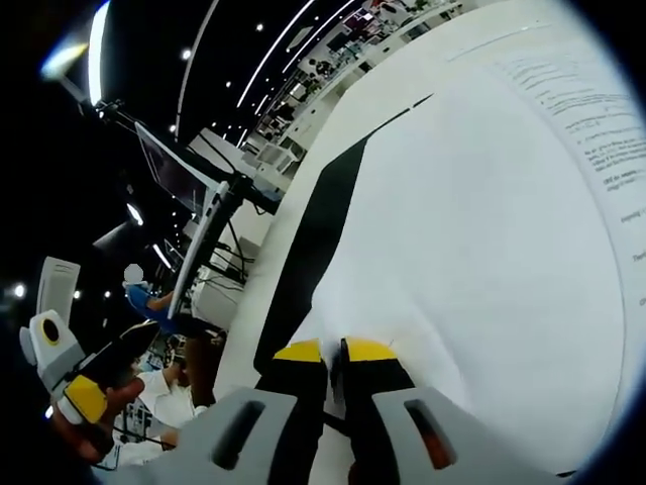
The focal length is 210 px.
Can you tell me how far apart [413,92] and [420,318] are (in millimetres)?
303

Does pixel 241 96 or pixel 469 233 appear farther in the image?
pixel 241 96

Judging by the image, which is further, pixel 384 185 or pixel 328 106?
pixel 328 106

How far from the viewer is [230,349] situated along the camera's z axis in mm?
303

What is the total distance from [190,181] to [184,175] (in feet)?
0.062

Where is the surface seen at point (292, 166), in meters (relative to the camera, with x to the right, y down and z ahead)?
(-0.604, -1.262, 3.122)

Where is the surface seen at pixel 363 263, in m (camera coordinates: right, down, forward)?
(0.023, 0.011, 0.147)

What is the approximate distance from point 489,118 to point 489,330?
14.0cm

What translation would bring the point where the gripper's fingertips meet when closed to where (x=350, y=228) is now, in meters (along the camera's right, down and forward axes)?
(0.013, -0.078, 0.060)

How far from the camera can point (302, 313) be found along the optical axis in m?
0.181

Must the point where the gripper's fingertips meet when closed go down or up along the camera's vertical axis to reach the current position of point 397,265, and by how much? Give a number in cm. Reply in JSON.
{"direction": "up", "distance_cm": 5.1}

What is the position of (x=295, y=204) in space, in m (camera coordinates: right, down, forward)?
(-0.065, -0.078, 0.380)

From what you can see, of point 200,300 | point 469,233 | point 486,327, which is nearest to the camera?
point 486,327

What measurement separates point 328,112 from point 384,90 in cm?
210.8

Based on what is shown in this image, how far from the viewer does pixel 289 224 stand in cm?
34.5

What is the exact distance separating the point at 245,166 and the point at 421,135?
4441mm

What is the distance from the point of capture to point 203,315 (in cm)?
138.0

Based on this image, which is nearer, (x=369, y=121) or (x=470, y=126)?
(x=470, y=126)

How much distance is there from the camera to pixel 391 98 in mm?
284

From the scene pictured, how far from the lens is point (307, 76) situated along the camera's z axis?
13.517ft

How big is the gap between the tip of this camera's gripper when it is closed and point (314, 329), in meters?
0.035

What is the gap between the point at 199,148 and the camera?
361.8cm

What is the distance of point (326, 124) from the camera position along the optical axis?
602 mm

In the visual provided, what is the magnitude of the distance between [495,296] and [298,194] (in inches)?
14.90

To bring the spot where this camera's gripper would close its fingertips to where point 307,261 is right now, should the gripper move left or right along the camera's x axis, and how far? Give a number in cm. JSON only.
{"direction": "left", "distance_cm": 2.9}

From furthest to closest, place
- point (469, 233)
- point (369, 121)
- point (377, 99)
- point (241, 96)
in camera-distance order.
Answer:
point (241, 96), point (377, 99), point (369, 121), point (469, 233)

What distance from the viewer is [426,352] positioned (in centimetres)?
7.8
